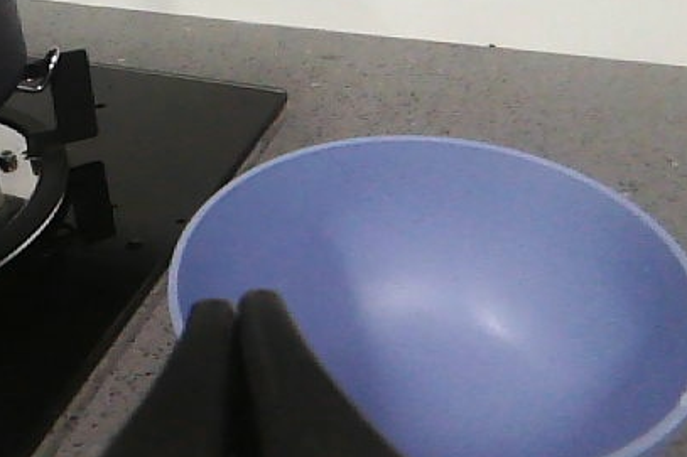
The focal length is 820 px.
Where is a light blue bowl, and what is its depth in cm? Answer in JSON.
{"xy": [500, 311], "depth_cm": 29.6}
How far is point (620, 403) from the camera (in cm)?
23.7
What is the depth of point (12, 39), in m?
0.357
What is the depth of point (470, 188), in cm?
29.7
